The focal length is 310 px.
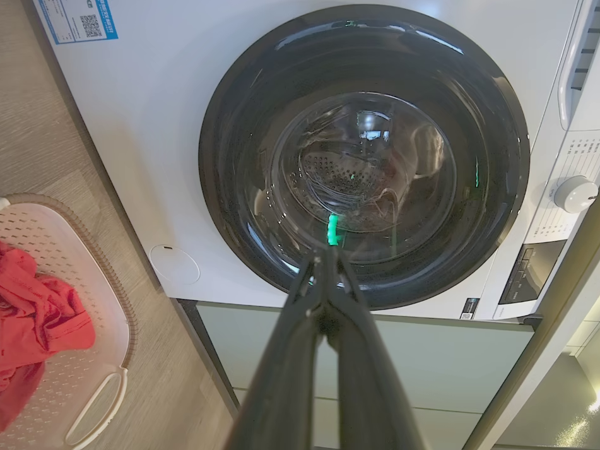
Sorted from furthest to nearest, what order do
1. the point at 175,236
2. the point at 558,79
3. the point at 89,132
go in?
the point at 175,236 → the point at 89,132 → the point at 558,79

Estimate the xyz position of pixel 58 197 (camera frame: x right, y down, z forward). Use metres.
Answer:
(-0.382, -0.043, 0.522)

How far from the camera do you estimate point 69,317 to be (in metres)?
0.46

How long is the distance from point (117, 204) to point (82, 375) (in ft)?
1.03

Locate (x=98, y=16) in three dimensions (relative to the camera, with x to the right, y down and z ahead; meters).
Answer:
(-0.269, -0.278, 0.421)

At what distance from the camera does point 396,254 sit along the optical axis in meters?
0.54

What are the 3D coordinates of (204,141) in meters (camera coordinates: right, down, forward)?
(-0.135, -0.120, 0.454)

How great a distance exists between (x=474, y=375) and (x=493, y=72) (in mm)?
736

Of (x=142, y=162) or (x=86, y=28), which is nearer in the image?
(x=86, y=28)

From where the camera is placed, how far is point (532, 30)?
0.31 metres

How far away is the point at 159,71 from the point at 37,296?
1.099 ft

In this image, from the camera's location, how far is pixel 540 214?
439mm

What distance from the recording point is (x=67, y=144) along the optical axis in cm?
53.2

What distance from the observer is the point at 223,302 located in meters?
0.73

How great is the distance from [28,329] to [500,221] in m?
0.66

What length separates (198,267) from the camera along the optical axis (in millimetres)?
674

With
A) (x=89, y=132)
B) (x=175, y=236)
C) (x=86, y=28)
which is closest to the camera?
(x=86, y=28)

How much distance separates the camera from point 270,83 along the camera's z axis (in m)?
0.40

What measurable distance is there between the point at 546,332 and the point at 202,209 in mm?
731

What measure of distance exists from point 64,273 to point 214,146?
0.27 meters

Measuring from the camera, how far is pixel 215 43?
402mm

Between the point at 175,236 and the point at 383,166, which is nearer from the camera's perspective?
the point at 383,166
